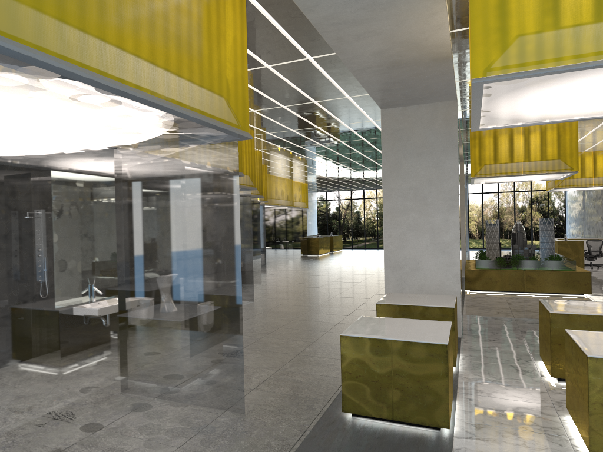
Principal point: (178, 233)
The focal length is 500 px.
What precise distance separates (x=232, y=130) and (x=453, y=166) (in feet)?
24.3

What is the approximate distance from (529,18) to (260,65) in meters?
5.55

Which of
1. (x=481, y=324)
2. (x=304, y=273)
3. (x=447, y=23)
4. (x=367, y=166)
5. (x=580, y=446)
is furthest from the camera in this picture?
(x=367, y=166)

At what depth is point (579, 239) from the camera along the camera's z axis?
90.7 feet

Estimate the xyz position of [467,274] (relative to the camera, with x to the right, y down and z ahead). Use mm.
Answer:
(10563, 1499, 18413)

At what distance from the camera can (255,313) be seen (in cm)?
1497

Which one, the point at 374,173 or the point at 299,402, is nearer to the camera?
the point at 299,402

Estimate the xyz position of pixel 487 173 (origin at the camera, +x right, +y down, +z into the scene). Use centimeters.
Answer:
(1088, -213, 1774)

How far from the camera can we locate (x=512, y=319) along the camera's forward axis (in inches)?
523

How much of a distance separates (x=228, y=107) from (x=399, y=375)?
406 centimetres

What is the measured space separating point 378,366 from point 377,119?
37.2 feet

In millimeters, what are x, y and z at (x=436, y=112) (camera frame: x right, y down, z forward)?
(5886, -2784, 11504)

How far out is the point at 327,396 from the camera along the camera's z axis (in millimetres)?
7673

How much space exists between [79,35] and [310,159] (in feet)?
75.1

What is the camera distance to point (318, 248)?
41178 millimetres

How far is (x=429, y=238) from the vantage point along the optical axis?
38.2 feet

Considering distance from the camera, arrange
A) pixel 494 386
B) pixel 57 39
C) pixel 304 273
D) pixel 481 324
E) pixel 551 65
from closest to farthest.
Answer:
1. pixel 57 39
2. pixel 551 65
3. pixel 494 386
4. pixel 481 324
5. pixel 304 273

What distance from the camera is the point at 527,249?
757 inches

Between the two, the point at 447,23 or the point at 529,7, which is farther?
the point at 447,23

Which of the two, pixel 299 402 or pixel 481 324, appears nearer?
pixel 299 402

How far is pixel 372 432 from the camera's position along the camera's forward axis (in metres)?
6.33

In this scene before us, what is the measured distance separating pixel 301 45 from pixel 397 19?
2535 mm

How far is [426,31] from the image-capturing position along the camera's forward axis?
23.5 ft
